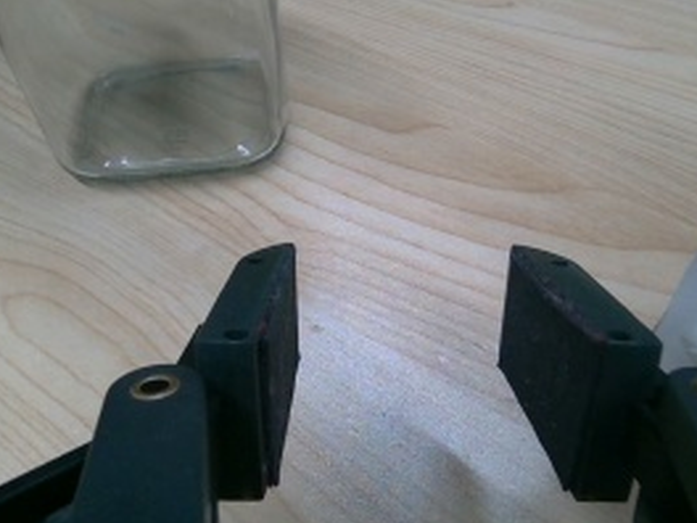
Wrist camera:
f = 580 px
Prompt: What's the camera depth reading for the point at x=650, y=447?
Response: 2.7 in.

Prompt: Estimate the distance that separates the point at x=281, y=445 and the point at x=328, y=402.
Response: 1.7 in.

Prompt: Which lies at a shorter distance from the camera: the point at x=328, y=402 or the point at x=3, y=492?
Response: The point at x=3, y=492.

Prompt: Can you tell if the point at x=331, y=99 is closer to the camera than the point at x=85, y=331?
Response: No.

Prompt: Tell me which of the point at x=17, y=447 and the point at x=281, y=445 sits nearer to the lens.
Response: The point at x=281, y=445.

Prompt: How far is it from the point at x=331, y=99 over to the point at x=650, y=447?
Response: 6.5 in.

